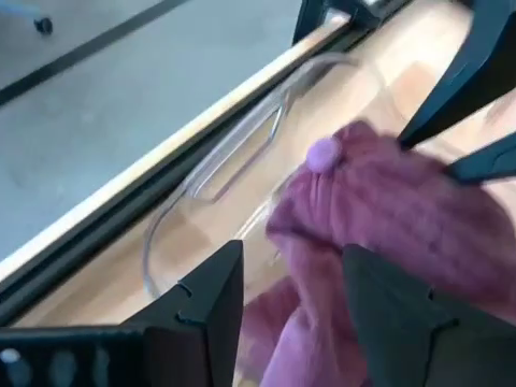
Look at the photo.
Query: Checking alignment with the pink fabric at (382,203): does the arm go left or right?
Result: Right.
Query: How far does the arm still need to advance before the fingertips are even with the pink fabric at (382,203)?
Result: 1.3 inches.
